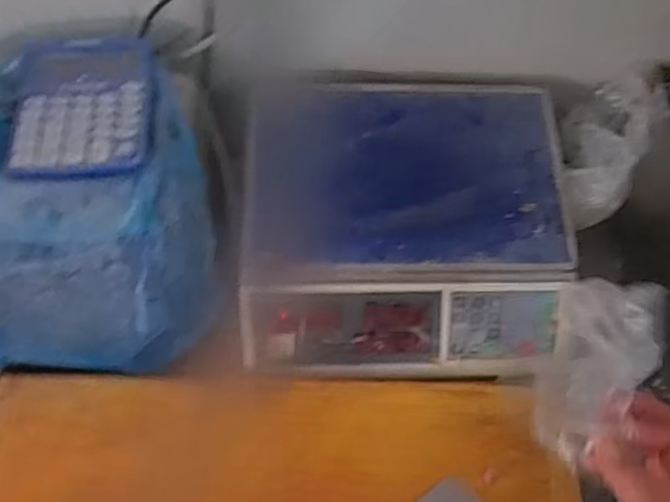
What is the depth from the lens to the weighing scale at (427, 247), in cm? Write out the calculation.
Opposite edges: (243, 230), (574, 230)
True span across the view ≈ 34.1 cm
Span in pixels = 574 − 243 = 331 px
Focal length ≈ 660 px
Distance from the camera = focal length × true span / span in pixels = 660 × 34.1 / 331 = 68.0 cm
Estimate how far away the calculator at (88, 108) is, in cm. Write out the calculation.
Opposite edges: (14, 110), (152, 110)
True span across the view ≈ 12.7 cm
Span in pixels = 152 − 14 = 138 px
Distance from the camera = focal length × true span / span in pixels = 660 × 12.7 / 138 = 60.7 cm
